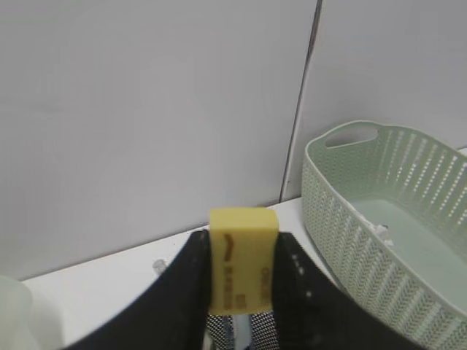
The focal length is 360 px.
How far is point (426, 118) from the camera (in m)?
0.451
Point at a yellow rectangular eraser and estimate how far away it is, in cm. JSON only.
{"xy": [241, 259], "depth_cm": 10.8}
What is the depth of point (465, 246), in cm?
34.6
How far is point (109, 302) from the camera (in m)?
0.291
